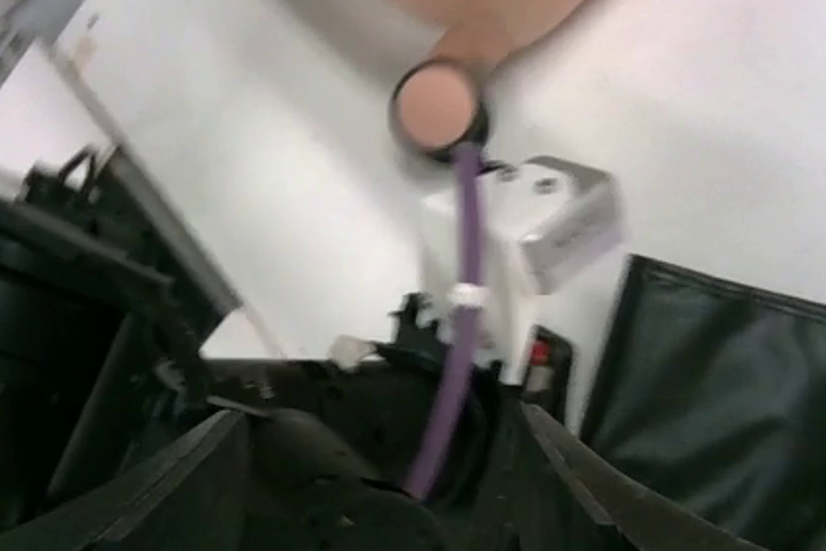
In Hebrew reading order, which of the wheel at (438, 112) or the floppy black pouch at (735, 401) would be read last? the wheel
If you were moving the floppy black pouch instead, would you move it right or left, as the camera sees it, to put it dead centre? left
